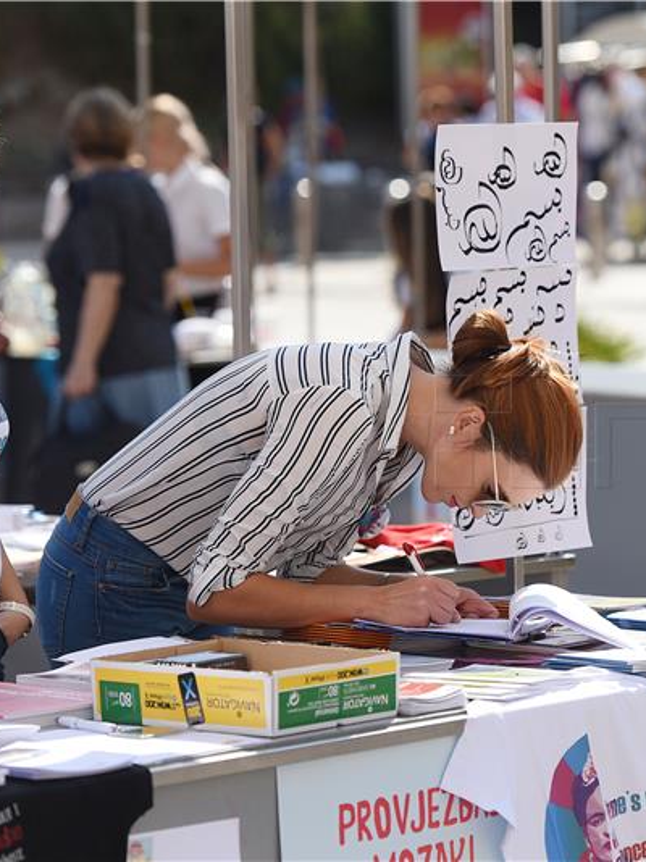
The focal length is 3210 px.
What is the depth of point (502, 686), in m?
4.28
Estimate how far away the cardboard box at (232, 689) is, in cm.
382.5
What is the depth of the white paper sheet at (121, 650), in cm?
438.0
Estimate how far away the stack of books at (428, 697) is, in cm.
395.7
